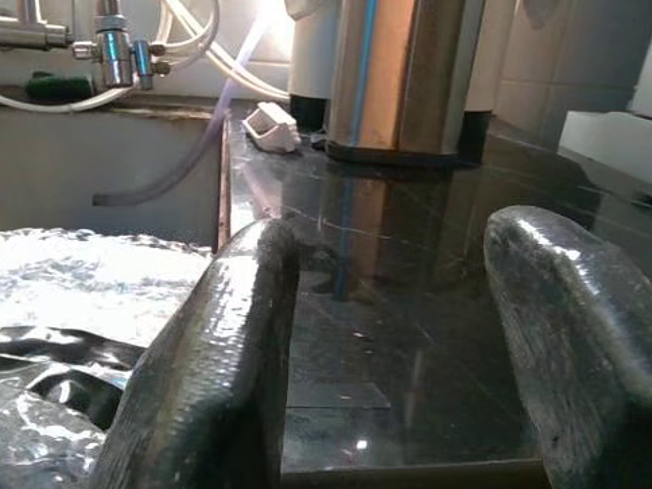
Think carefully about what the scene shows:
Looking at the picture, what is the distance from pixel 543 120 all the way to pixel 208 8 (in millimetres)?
439

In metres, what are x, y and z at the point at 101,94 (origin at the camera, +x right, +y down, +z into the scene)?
(-0.232, -0.155, 0.539)

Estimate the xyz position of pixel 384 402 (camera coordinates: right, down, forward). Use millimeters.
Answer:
(19, 51, 177)

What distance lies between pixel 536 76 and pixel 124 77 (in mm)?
507

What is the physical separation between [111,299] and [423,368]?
0.111 metres

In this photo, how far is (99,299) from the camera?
17.6 centimetres

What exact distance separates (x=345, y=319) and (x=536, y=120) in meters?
0.579

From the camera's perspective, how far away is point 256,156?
0.419 m

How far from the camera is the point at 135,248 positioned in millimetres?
203

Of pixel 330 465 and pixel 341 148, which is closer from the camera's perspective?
pixel 330 465

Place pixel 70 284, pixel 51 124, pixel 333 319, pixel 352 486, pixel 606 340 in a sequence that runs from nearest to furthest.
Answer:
pixel 606 340 < pixel 352 486 < pixel 70 284 < pixel 333 319 < pixel 51 124

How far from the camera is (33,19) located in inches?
20.33

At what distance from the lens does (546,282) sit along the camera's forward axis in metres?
0.076

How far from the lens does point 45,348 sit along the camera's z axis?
15.3 cm

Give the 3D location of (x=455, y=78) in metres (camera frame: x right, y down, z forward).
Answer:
(0.101, -0.130, 0.420)

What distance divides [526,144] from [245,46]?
12.29 inches

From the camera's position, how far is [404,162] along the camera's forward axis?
1.425ft

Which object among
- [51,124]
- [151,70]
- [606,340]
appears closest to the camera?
[606,340]

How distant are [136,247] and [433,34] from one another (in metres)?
0.294

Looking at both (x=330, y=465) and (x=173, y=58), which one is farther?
(x=173, y=58)

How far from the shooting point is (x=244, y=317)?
0.065 metres

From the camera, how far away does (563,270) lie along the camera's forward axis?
73 mm

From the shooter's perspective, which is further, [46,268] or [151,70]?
[151,70]
